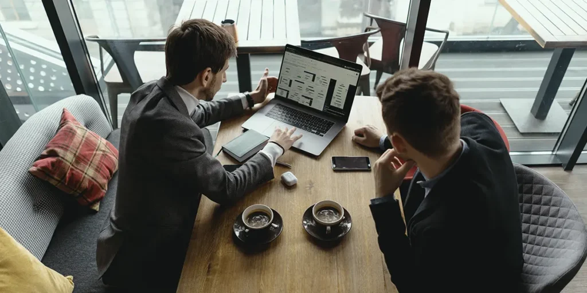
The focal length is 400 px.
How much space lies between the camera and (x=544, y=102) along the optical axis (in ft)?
9.09

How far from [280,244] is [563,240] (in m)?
0.84

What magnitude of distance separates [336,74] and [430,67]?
1.01 m

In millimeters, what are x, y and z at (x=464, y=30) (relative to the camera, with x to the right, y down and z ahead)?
(1069, -728, 2533)

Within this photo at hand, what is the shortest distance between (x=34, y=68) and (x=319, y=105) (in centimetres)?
202

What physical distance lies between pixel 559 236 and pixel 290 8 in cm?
185

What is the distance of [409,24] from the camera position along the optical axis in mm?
2256

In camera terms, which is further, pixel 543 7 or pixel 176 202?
pixel 543 7

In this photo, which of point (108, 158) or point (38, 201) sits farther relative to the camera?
point (108, 158)

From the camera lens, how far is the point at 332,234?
1295 mm

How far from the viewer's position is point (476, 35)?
2.56 m

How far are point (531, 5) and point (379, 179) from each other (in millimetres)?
1762

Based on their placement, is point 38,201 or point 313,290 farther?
point 38,201

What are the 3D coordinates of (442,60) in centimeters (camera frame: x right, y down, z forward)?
(100, -57, 270)

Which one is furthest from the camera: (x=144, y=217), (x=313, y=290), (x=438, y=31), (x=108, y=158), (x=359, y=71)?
(x=438, y=31)

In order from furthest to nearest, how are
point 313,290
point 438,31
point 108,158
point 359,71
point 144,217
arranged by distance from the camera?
point 438,31, point 108,158, point 359,71, point 144,217, point 313,290

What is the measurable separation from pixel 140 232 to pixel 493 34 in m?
2.36

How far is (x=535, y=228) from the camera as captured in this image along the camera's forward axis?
130 cm

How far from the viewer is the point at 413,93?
3.46ft

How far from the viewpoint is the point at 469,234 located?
1069 millimetres

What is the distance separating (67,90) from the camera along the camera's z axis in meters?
2.76

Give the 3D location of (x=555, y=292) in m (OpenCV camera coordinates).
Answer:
(0.70, 0.39, 1.08)

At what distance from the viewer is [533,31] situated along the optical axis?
2.15 meters
